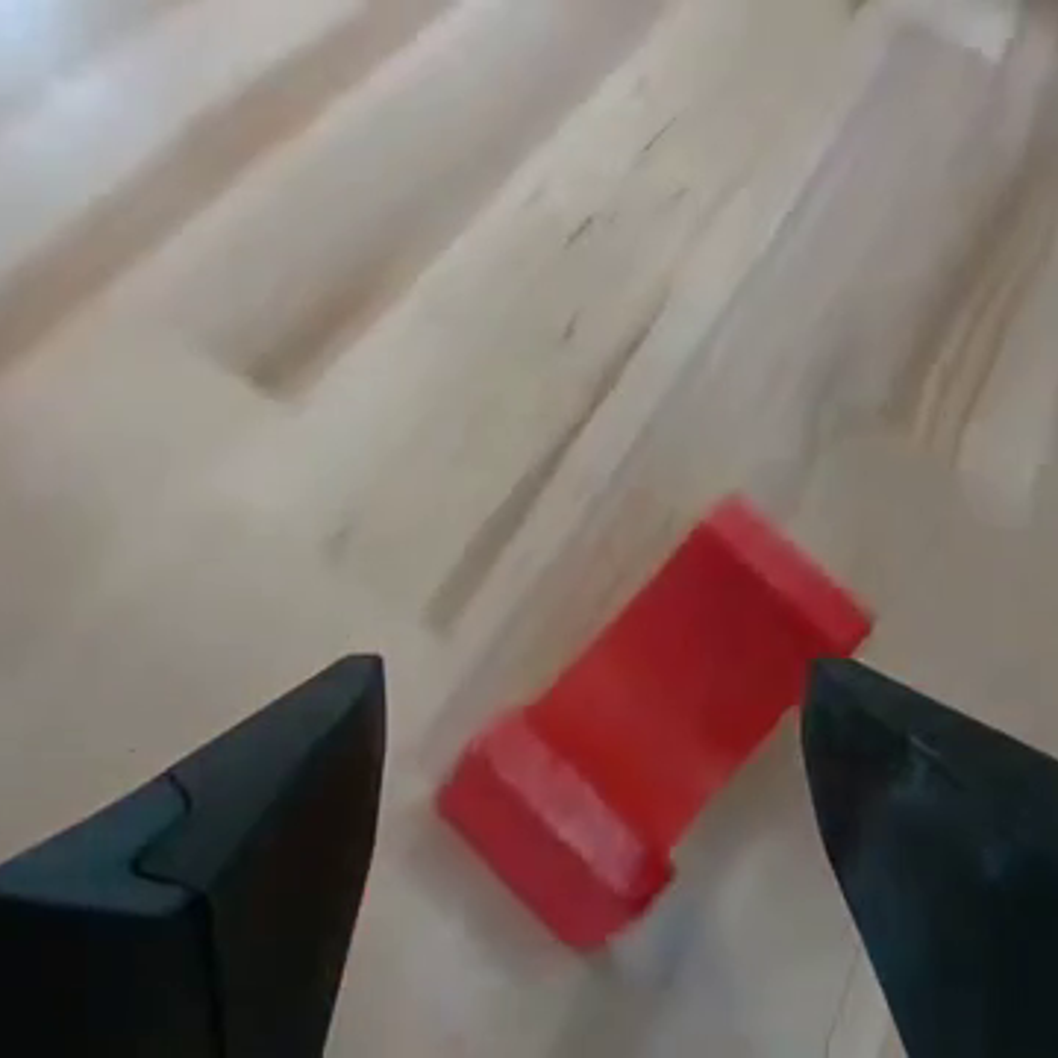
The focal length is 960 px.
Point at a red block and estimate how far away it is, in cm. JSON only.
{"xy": [592, 774], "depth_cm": 12.9}
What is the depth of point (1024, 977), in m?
0.069
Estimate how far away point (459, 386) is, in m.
0.185
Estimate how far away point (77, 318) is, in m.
0.173
